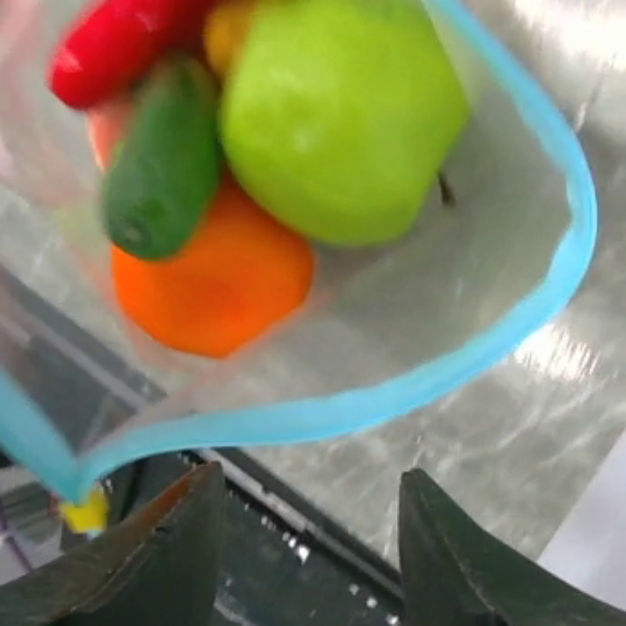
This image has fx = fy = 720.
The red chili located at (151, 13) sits 215 mm from the gripper's fingertips.
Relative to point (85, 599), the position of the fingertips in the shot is higher.
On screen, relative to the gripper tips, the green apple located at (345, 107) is higher.
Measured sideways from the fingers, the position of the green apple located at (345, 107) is 8 mm right.
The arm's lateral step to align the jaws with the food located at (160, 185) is 44 mm left.
